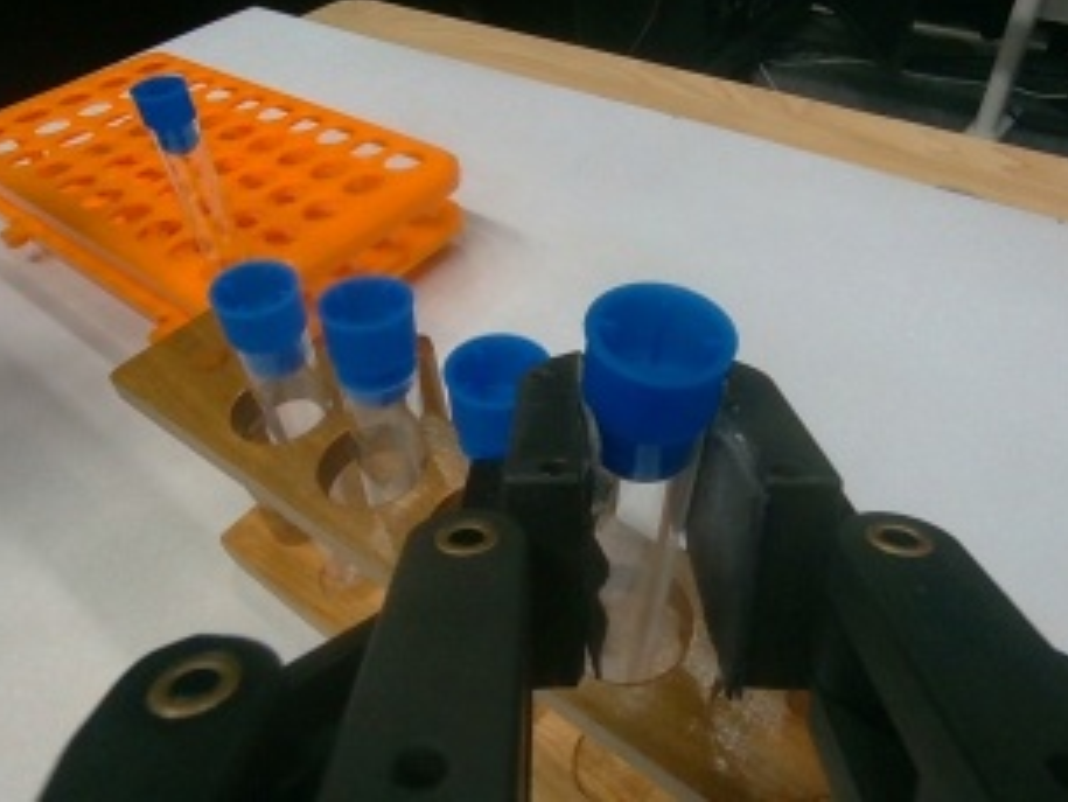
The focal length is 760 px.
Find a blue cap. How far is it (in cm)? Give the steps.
Position in the image: (660, 334)
Edges: (652, 479), (664, 283)
Span in pixels = √((664 − 652)² + (479 − 283)²) = 196 px
Physical span ≈ 2.0 cm
Distance = focal length × physical span ÷ span in pixels = 760 × 2.0 ÷ 196 = 7.8 cm
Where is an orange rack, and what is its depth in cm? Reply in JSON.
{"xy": [337, 187], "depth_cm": 30.9}
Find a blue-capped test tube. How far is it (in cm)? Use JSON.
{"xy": [365, 306], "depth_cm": 13.2}
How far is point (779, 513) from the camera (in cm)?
7.3
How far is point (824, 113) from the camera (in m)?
0.466
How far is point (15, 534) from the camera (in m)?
0.255
